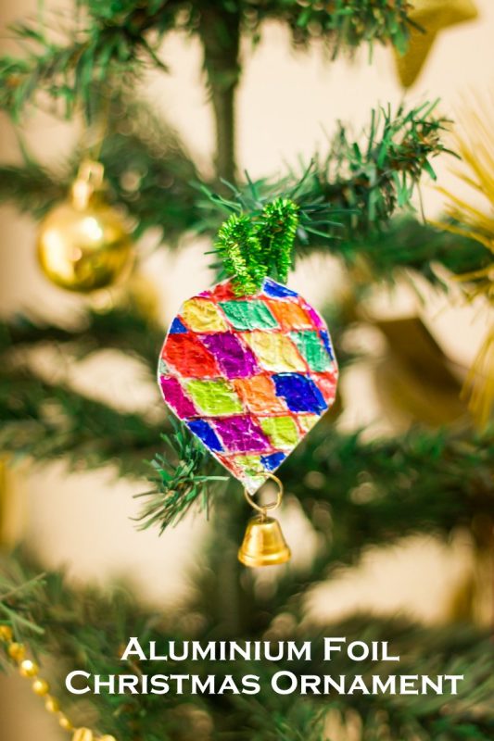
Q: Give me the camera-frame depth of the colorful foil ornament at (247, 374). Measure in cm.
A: Roughly 38 cm
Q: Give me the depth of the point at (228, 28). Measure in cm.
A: Roughly 47 cm
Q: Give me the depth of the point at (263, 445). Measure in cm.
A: Roughly 38 cm
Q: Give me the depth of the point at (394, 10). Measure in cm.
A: Roughly 41 cm
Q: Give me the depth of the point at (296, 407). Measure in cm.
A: Roughly 38 cm
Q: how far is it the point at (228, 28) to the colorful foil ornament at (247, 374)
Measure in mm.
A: Roughly 185 mm
